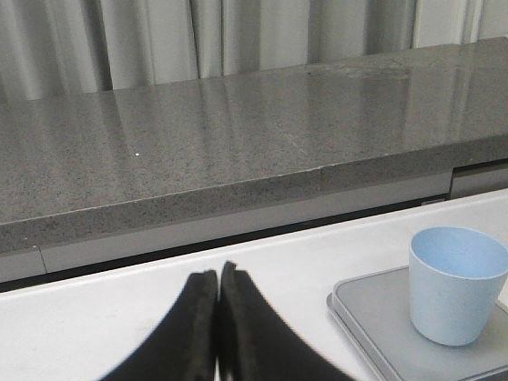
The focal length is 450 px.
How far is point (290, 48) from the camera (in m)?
1.172
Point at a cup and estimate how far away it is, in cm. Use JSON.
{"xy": [458, 265], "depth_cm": 40.0}
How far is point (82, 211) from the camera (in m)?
0.541
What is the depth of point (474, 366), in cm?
36.9
